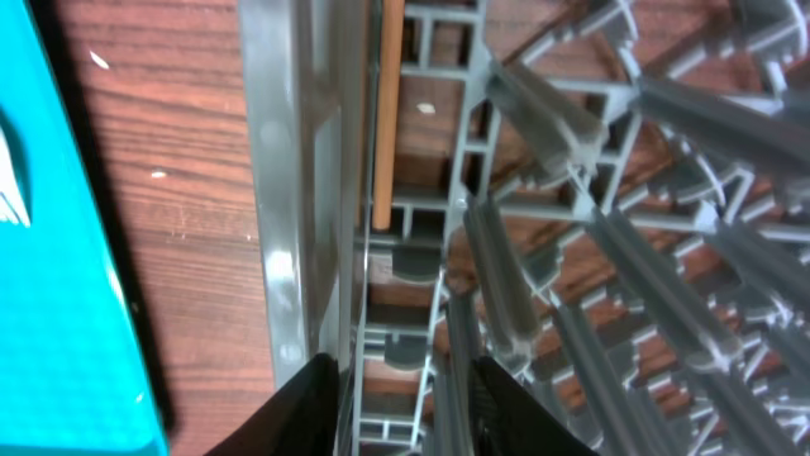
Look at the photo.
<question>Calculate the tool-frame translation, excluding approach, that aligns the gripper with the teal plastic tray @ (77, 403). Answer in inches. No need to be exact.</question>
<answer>To line the gripper up with the teal plastic tray @ (77, 403) in its own frame, it should move 8 in left and 6 in down.</answer>
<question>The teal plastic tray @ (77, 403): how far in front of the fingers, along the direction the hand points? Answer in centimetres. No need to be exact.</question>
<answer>The remaining forward travel before the fingers are even with the teal plastic tray @ (77, 403) is 12 cm.</answer>
